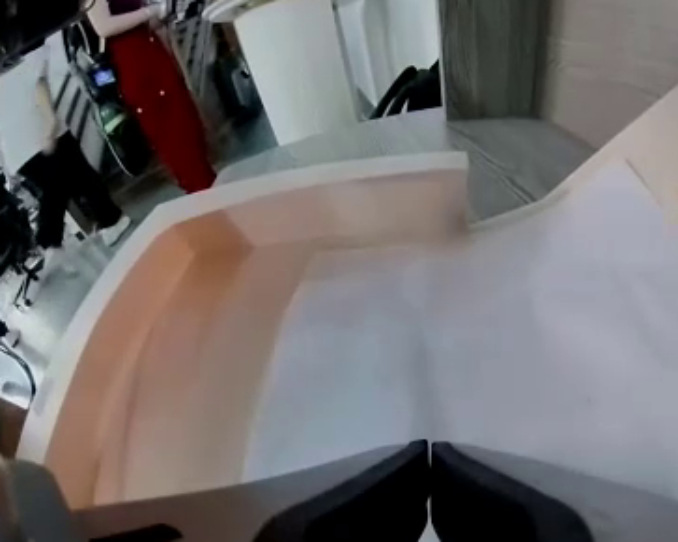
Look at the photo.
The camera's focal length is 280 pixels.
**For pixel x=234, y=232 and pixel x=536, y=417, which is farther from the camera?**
Pixel x=234, y=232.

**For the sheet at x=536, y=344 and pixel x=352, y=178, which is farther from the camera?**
Pixel x=352, y=178.

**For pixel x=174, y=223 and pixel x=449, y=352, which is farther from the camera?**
Pixel x=174, y=223.

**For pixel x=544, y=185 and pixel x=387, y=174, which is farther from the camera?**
Pixel x=544, y=185.

